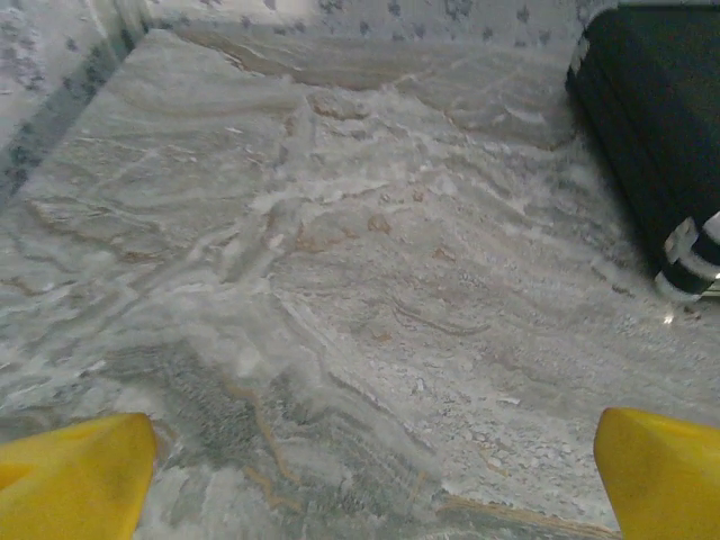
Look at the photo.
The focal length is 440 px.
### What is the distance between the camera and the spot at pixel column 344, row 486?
It's 18.2 cm away.

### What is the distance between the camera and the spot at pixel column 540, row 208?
It's 27.2 cm away.

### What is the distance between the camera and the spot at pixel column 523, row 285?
It's 23.9 cm away.

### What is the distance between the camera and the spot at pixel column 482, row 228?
It's 26.3 cm away.

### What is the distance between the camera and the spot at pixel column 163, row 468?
It's 18.6 cm away.

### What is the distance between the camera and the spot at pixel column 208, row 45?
It's 39.3 cm away.

